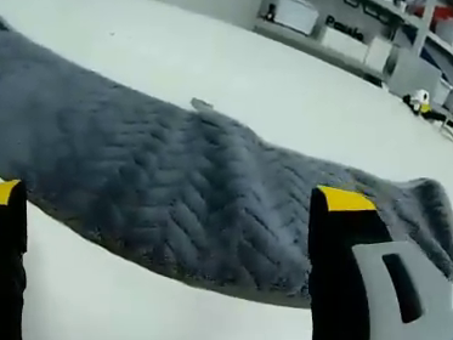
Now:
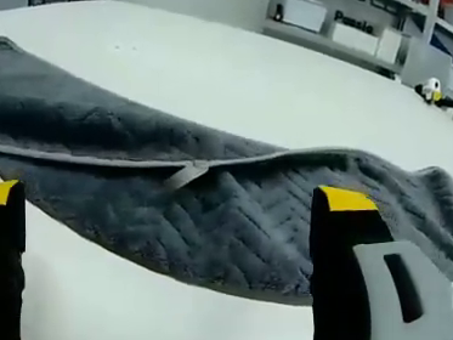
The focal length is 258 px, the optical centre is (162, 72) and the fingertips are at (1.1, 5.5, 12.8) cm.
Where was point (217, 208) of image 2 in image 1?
[224, 208]
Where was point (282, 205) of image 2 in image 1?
[285, 207]
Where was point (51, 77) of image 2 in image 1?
[46, 60]
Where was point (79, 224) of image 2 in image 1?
[82, 225]
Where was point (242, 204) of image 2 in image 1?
[249, 204]
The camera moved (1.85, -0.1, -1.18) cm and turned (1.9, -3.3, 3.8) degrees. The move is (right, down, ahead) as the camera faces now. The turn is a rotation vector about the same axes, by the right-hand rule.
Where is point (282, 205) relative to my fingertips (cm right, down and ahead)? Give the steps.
Match in image 1: (285, 207)
Lens distortion: too large to triangulate
Depth ~ 16.8 cm
Right of the camera ~ 9.4 cm
Down from the camera ~ 10.5 cm
From the fingertips = (right, down, depth) - fingertips = (9.4, 10.5, 16.8) - (1.1, 5.5, 12.8) = (8.3, 5.0, 4.0) cm
Between the fingers? no
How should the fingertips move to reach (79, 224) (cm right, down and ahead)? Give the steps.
Match in image 1: (82, 225)
Lens distortion: too large to triangulate
Depth ~ 13.5 cm
Right of the camera ~ -5.2 cm
Down from the camera ~ 9.5 cm
From the fingertips = (right, down, depth) - fingertips = (-5.2, 9.5, 13.5) - (1.1, 5.5, 12.8) = (-6.3, 4.0, 0.7) cm
Between the fingers? no
